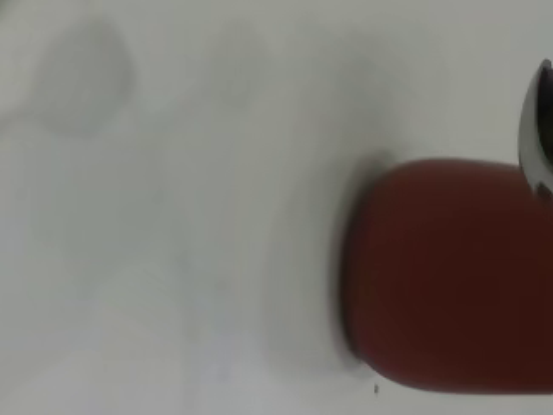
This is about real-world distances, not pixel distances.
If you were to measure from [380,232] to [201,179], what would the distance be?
94 mm

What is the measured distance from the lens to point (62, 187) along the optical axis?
255 millimetres

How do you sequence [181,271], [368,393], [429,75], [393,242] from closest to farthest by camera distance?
[181,271] < [393,242] < [368,393] < [429,75]

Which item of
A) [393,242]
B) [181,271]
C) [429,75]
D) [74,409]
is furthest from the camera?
[429,75]

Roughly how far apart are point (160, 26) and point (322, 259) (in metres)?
0.126

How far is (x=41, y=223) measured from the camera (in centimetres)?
24.9

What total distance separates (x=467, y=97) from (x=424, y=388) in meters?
0.191

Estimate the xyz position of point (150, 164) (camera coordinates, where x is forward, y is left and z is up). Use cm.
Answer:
(28.6, 3.4, 1.2)

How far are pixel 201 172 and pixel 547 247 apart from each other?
125mm

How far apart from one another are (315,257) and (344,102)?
0.062 meters

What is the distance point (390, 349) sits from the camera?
0.378m

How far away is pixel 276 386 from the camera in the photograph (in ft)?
1.166

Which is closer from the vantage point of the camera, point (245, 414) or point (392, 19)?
point (245, 414)

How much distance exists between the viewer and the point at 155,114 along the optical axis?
288mm

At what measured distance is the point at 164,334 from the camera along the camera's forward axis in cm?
29.6

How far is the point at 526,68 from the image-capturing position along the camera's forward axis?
63.3 cm

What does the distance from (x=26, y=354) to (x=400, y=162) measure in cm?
23.5

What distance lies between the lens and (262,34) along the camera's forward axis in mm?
338

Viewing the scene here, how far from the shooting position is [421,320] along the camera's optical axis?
36.7 centimetres

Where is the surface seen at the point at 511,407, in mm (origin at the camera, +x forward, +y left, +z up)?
(636, -145, -124)

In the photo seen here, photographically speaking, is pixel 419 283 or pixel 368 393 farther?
pixel 368 393

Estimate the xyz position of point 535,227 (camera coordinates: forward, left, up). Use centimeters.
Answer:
(35.7, -8.9, -0.7)
